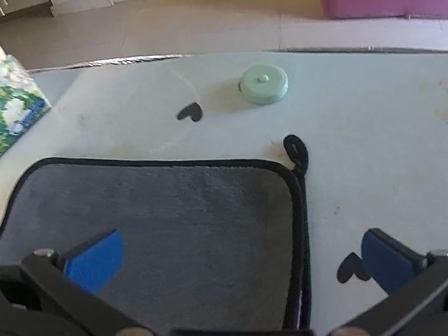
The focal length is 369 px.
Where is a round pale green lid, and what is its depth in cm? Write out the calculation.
Position in the image: (265, 86)
Opposite edges: (238, 84), (288, 84)
Span in the image = 288 - 238 = 50 px
Physical span ≈ 5.3 cm
Depth = focal length * physical span / span in the image = 369 * 5.3 / 50 = 39.1 cm
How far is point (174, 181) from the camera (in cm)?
32.6
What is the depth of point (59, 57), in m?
1.77
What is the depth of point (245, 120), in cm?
36.7
